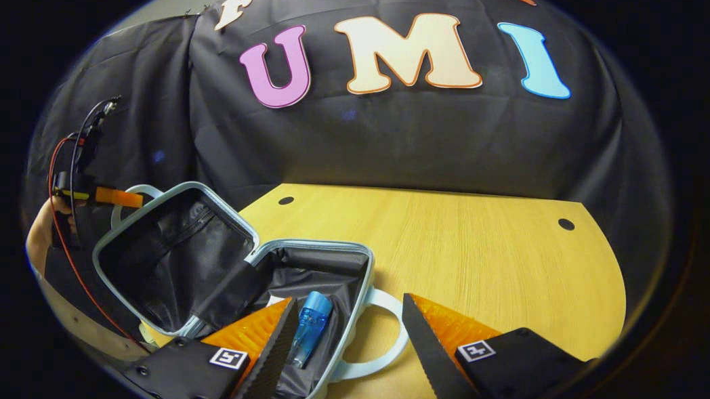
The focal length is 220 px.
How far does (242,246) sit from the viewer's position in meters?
0.38

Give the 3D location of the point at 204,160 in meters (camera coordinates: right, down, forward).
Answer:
(-0.648, -0.202, 0.766)

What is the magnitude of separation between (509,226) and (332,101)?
2.020 ft

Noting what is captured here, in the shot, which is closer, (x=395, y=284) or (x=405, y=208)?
(x=395, y=284)

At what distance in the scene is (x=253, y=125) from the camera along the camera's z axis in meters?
0.70

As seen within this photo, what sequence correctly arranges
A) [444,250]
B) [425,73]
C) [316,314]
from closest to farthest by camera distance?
[316,314]
[444,250]
[425,73]

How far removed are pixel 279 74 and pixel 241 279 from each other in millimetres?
675

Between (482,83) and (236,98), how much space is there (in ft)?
2.69

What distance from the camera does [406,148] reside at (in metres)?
0.60

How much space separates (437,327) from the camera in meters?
0.09

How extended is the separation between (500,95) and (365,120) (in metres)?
0.41

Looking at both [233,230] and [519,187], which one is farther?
[519,187]

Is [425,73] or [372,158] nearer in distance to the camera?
[425,73]

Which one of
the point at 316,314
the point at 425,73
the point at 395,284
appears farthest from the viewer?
the point at 425,73

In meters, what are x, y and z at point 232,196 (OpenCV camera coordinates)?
(-0.574, -0.023, 0.911)

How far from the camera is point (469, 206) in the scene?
0.54 meters

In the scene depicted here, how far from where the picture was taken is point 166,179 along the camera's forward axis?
0.63 metres

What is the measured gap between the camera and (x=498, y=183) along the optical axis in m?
0.56

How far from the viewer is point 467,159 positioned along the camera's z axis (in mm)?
557

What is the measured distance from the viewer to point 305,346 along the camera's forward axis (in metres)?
0.25

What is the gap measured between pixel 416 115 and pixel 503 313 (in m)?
0.56

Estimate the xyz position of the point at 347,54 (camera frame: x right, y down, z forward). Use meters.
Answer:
(-0.017, -0.473, 0.496)

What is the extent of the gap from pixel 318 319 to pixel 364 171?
0.51 meters
